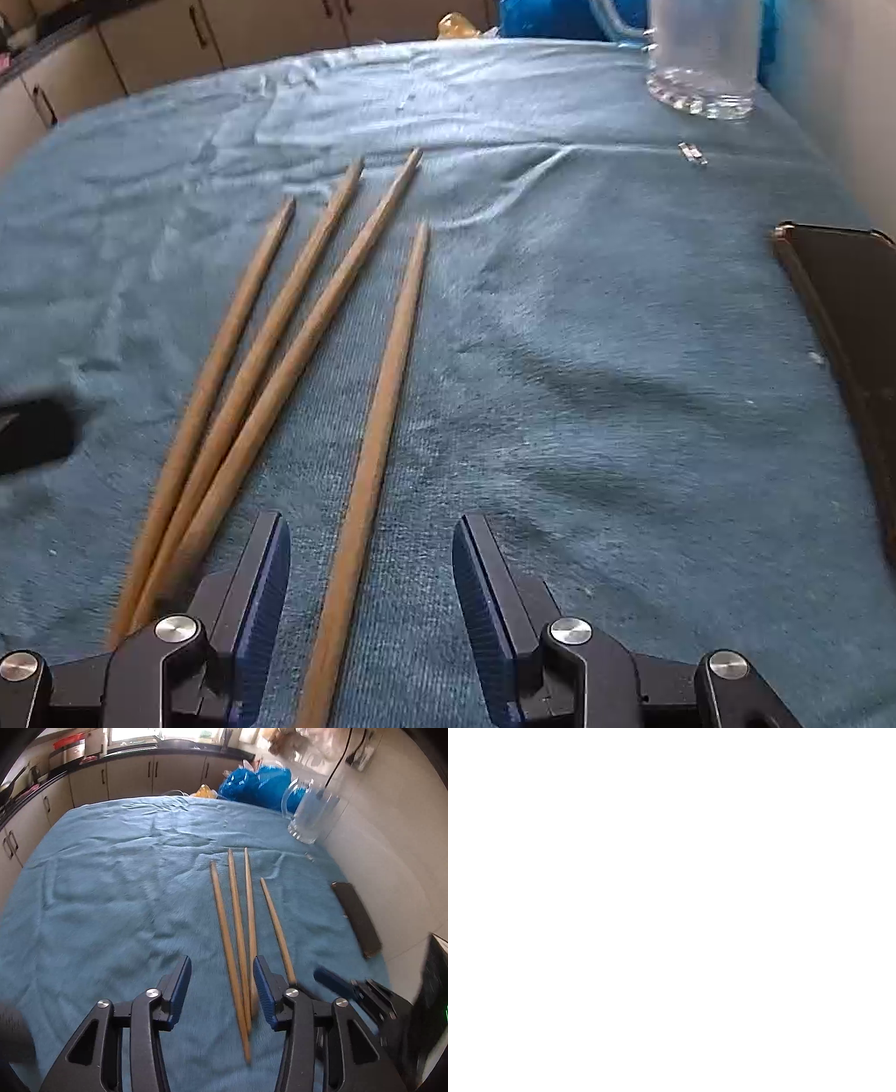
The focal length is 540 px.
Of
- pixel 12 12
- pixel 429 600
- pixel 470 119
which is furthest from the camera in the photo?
pixel 12 12

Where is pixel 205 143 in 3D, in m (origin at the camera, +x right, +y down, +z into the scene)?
(-0.165, -0.158, 0.328)

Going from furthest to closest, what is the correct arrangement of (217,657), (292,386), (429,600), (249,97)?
1. (249,97)
2. (292,386)
3. (429,600)
4. (217,657)

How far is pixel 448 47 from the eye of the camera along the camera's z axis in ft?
1.319

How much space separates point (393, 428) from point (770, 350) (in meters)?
0.145

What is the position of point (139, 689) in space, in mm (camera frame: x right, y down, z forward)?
(-41, 45, 55)

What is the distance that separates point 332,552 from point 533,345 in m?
0.097

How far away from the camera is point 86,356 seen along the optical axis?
20.2 centimetres

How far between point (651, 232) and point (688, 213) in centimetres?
3.0

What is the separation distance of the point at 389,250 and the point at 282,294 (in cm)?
5.0

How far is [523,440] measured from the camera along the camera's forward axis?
16.5 cm

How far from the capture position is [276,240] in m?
0.236

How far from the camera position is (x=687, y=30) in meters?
0.279

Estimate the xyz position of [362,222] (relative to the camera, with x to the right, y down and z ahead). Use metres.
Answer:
(-0.039, -0.066, 0.241)

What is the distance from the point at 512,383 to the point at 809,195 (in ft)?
0.729

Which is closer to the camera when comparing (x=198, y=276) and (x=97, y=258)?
(x=198, y=276)

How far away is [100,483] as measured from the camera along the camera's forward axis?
16.0cm

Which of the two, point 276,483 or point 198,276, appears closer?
point 276,483

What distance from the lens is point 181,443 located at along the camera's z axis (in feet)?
0.541

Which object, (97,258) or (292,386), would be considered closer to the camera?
(292,386)

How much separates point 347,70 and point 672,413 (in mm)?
368

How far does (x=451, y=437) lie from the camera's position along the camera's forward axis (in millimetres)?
166

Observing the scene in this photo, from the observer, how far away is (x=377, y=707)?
11.5 centimetres
